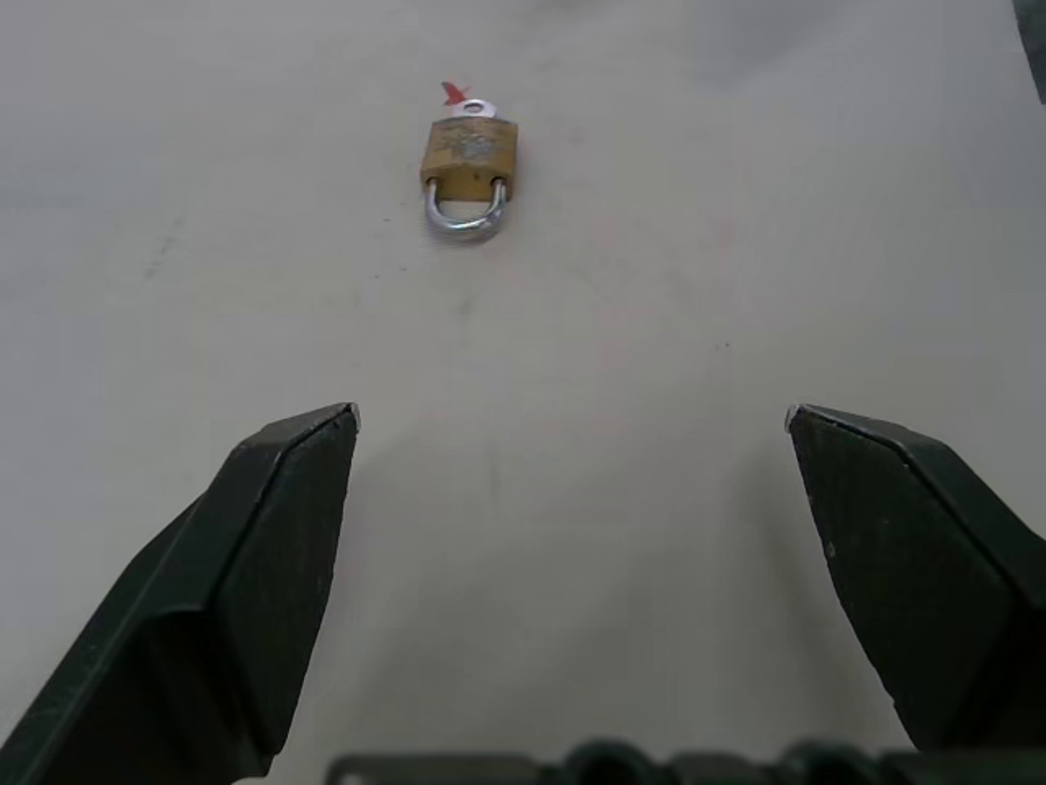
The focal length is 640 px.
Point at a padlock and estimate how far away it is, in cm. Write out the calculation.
Position in the image: (469, 154)
Opposite edges: (424, 159), (514, 177)
Span in the image = sqrt((514 - 424)**2 + (177 - 159)**2) = 92 px
Real span ~ 2.1 cm
Depth = focal length * real span / span in the image = 640 * 2.1 / 92 = 14.6 cm
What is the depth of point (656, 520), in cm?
10.3
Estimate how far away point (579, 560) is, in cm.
10.0
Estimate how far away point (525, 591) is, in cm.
9.7
